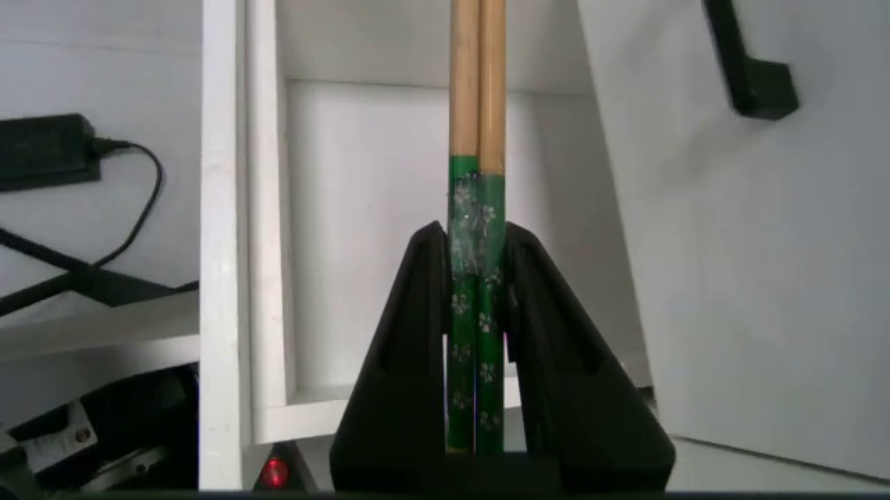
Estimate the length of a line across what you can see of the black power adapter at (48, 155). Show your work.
True size ≈ 10.3 cm
Edge pixels: (45, 117), (51, 185)
Size in the image = √((51 - 45)² + (185 - 117)²) = 68 px
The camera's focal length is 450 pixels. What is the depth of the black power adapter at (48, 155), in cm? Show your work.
Depth = focal length · true size / size in the image = 450 · 10.3 / 68 = 68.2 cm
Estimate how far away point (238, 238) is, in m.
0.233
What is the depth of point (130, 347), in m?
0.466
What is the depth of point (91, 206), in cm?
70.5
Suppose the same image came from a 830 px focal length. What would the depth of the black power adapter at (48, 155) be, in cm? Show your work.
Depth = focal length · true size / size in the image = 830 · 10.3 / 68 = 125.7 cm
